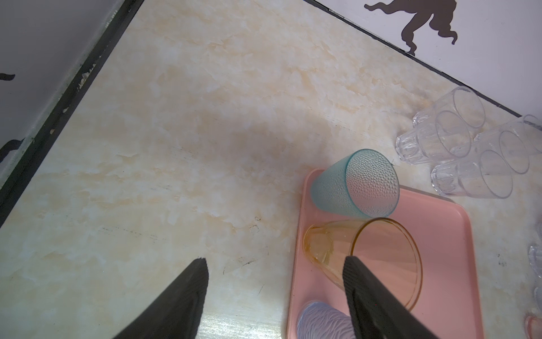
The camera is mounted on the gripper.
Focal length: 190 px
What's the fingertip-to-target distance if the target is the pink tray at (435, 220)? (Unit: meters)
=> 0.448
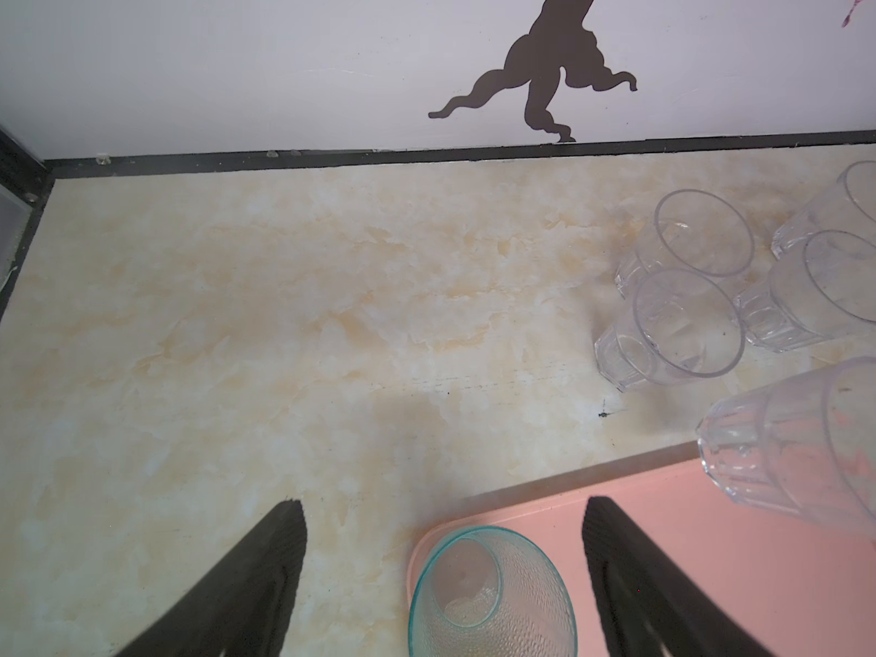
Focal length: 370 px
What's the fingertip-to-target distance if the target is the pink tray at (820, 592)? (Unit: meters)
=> 0.381
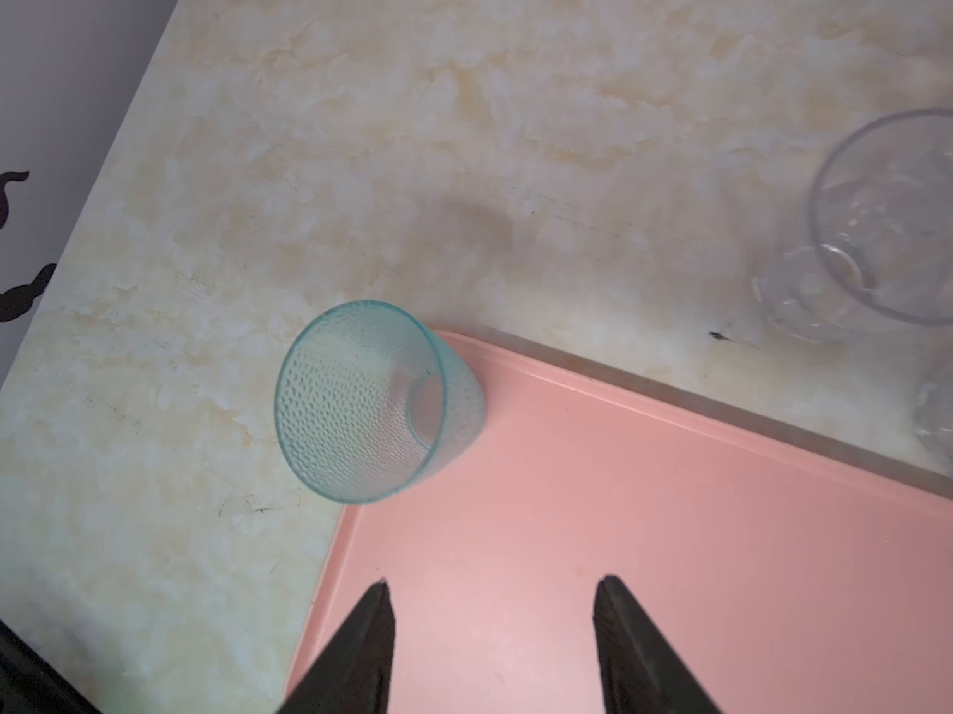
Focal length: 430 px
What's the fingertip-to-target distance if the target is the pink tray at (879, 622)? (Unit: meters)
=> 0.251
